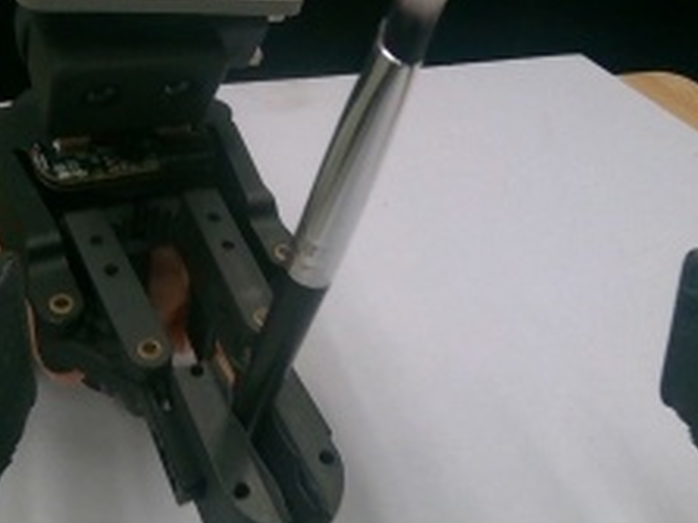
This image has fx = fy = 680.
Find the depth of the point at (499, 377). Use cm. About 30.0 cm
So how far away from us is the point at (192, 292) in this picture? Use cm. About 19.8 cm
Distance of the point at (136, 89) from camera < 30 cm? Yes
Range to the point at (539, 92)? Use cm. About 53.7 cm
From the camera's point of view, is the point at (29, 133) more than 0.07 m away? Yes
